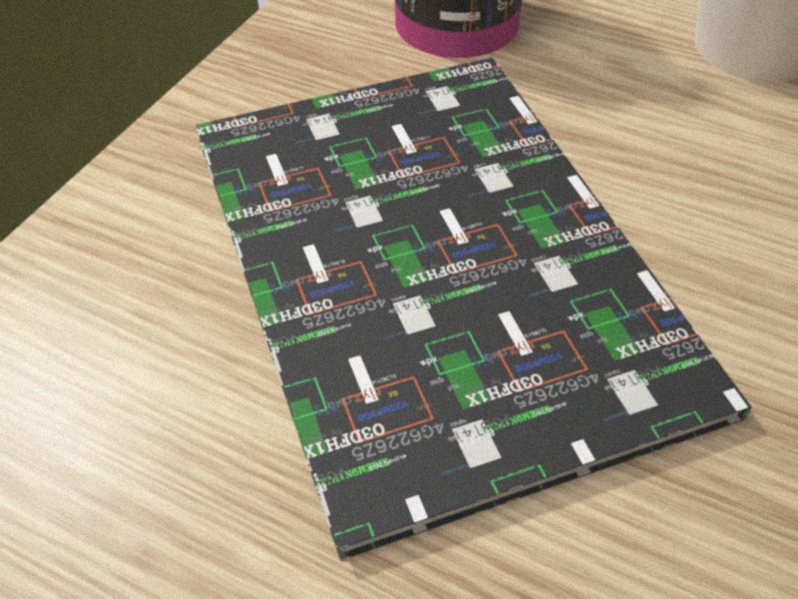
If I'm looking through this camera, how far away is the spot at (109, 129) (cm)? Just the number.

81.8

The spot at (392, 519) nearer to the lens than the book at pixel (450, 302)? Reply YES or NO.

YES

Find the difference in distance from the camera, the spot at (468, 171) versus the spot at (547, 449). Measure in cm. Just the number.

8.7

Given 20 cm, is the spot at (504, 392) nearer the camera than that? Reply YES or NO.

NO

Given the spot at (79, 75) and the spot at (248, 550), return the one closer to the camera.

spot at (248, 550)

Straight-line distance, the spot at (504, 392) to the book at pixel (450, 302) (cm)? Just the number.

4.4

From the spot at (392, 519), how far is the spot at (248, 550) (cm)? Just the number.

4.6

